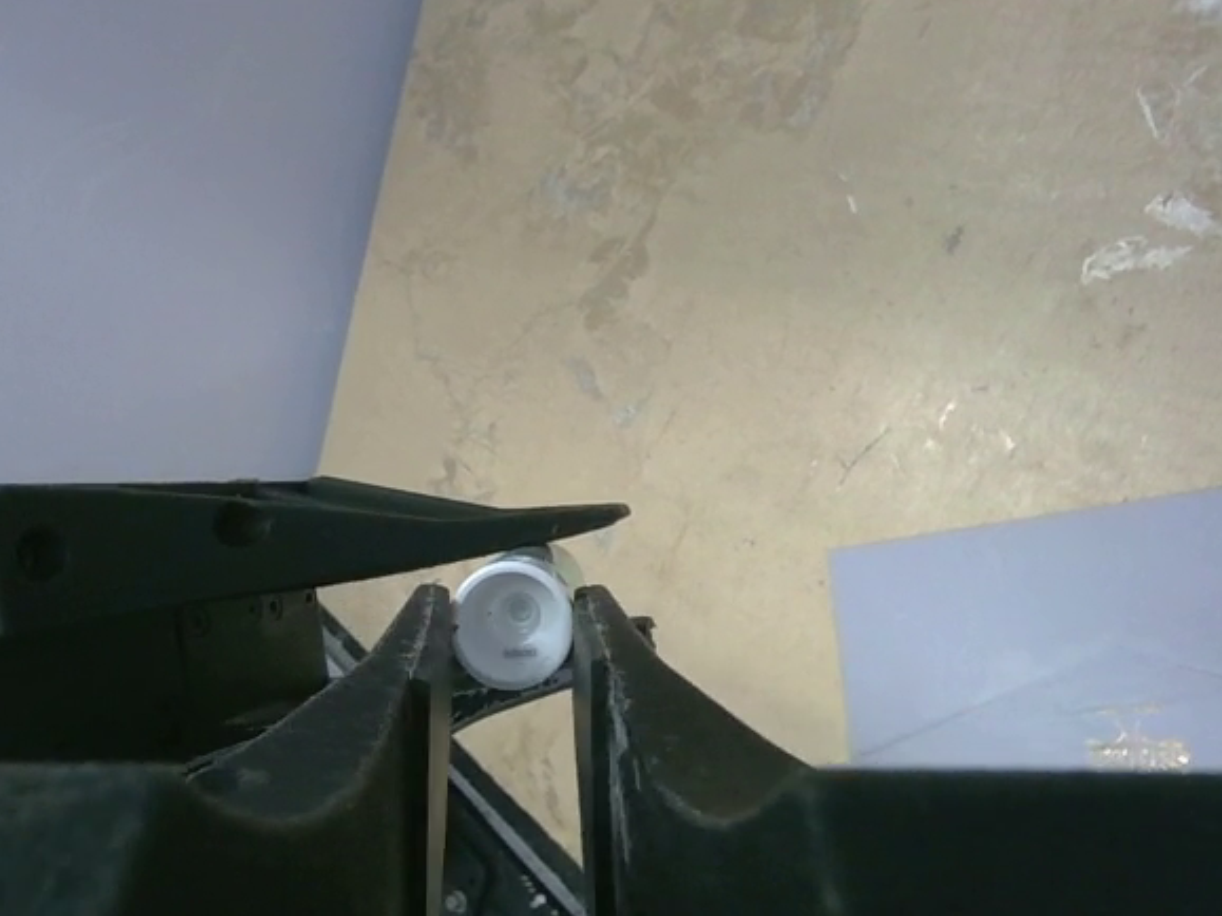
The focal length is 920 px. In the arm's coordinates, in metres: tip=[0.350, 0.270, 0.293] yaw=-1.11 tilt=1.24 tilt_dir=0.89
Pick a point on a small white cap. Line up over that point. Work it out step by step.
Small white cap: pixel (516, 611)
Where the gripper would land: (1118, 686)
Offset right in the picture ≈ 0.002 m
Offset up in the picture ≈ 0.009 m
Picture right, in the arm's axes = (cos(yaw), sin(yaw)) = (cos(-1.11), sin(-1.11)) = (0.445, -0.896)
Picture up, in the arm's axes = (-sin(yaw), cos(yaw)) = (0.896, 0.445)
Move = offset right × picture right + offset up × picture up = 0.002 × (0.445, -0.896) + 0.009 × (0.896, 0.445) = (0.009, 0.002) m
New position = tip + move = (0.350, 0.270) + (0.009, 0.002) = (0.359, 0.272) m
Length of the move = √(0.009² + 0.002²) = 0.009 m
Lined up to begin with (within 0.02 m)? 0.009 < 0.02, so yes
